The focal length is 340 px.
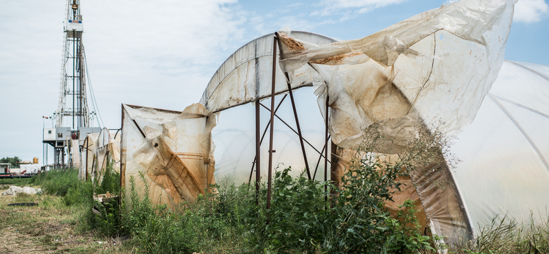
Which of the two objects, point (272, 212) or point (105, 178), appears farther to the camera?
point (105, 178)

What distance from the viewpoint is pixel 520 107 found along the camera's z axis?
4570 mm

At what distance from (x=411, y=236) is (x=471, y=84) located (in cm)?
157

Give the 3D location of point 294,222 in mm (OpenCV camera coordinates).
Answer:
(197, 926, 3299)

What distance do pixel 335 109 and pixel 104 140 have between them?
1151cm

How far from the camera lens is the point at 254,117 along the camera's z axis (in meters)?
7.84

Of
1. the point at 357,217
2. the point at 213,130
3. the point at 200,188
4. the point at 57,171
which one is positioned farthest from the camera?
the point at 57,171

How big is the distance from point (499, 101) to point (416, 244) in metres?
2.80

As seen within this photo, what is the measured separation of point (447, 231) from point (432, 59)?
74.6 inches

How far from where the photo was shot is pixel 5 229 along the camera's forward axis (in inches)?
271

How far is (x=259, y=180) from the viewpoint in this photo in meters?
4.74

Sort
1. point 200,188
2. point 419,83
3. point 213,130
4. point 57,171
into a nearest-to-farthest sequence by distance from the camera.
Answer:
1. point 419,83
2. point 200,188
3. point 213,130
4. point 57,171

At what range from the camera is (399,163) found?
112 inches

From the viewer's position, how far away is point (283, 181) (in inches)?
153

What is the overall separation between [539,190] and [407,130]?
206 cm

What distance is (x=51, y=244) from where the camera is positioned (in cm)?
560

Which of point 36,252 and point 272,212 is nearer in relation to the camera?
point 272,212

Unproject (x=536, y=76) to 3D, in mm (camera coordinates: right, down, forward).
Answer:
(4073, -785, 5270)

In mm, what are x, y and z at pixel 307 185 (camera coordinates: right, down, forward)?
(347, 617, 3605)

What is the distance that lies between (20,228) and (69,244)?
93.9 inches

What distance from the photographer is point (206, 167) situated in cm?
698

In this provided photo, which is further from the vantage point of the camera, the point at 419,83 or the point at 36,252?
the point at 36,252

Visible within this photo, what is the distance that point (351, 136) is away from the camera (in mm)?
3771
